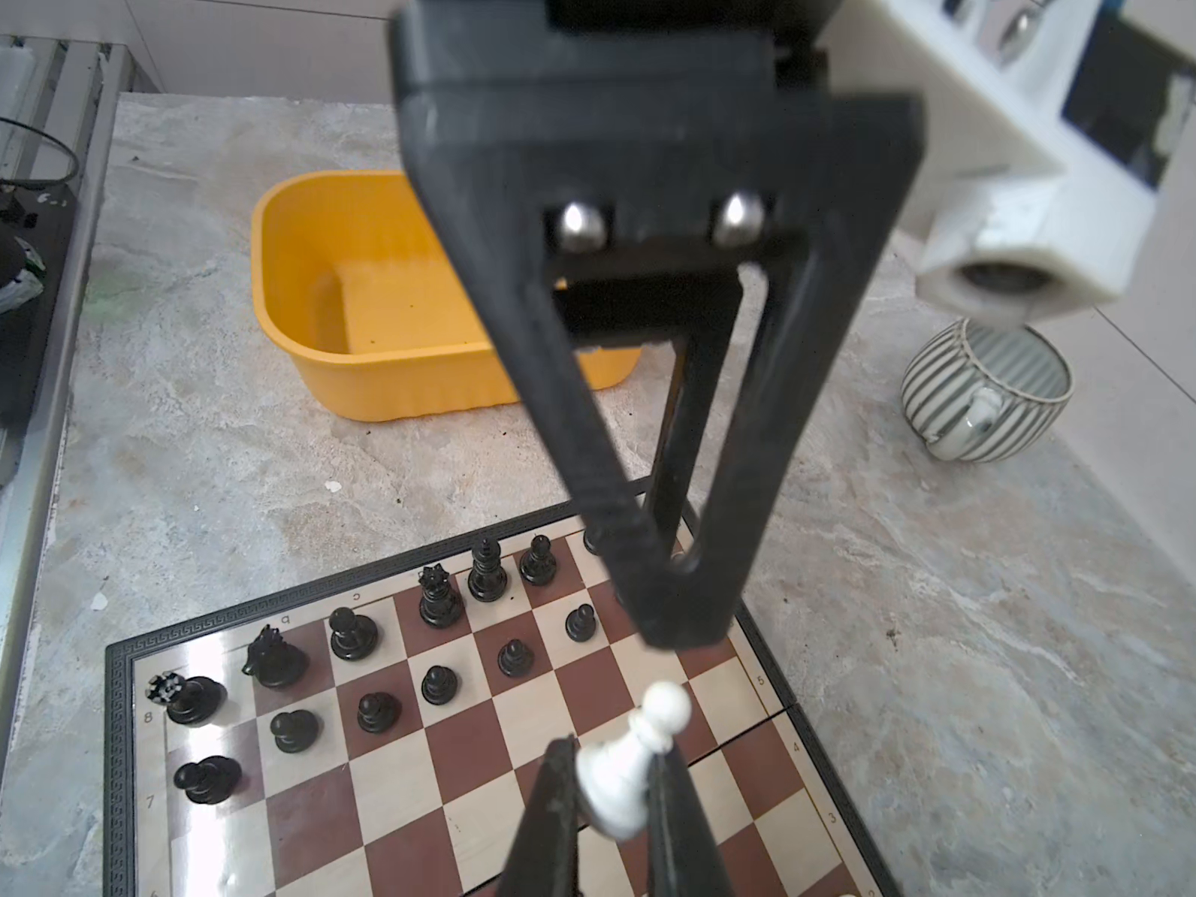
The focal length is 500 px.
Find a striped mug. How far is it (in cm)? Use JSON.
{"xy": [988, 382], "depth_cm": 34.7}
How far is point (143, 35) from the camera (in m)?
0.467
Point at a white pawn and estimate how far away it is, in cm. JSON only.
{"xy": [612, 767], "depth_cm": 8.3}
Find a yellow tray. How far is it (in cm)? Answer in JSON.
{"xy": [362, 303], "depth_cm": 36.5}
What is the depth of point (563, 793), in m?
0.076
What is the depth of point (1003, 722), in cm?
30.3
